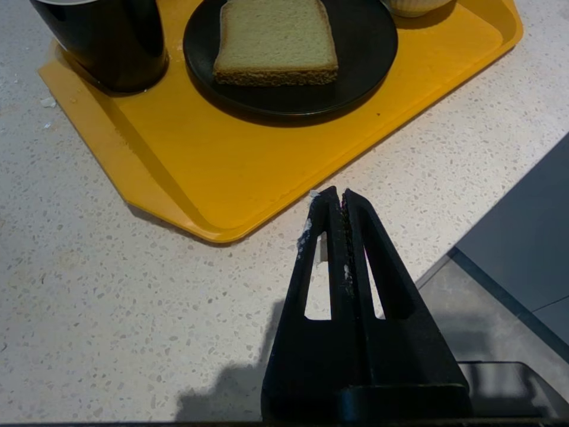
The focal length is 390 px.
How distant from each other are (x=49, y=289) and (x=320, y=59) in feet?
0.986

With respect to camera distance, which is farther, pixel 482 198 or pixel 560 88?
pixel 560 88

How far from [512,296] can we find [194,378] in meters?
1.051

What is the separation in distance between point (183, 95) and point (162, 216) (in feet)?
0.470

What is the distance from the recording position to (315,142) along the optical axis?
0.348 m

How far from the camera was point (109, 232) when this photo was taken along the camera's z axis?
0.320 meters

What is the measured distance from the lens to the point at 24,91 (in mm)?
403

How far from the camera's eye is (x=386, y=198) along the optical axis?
317mm

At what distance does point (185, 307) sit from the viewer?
28.7 cm

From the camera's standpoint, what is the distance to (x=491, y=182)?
0.319 m

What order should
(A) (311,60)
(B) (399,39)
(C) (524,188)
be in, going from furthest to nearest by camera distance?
(C) (524,188)
(B) (399,39)
(A) (311,60)

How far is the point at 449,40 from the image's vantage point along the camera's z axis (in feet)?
1.315

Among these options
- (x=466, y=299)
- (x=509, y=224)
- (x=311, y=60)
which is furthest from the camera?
(x=466, y=299)

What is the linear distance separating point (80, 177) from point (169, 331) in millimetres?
167

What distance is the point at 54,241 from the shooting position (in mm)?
320

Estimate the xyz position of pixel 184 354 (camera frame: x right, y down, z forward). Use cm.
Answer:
(-7.0, 10.0, 27.2)

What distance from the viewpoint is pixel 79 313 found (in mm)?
290

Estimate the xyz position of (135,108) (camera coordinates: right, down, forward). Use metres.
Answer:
(-0.142, -0.101, 0.375)

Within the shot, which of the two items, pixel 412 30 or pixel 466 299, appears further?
pixel 466 299

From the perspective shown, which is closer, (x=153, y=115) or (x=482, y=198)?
(x=482, y=198)

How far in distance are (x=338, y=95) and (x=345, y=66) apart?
0.041 metres

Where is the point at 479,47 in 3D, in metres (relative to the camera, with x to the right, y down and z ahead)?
(0.207, -0.176, 0.395)

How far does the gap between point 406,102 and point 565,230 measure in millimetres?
600
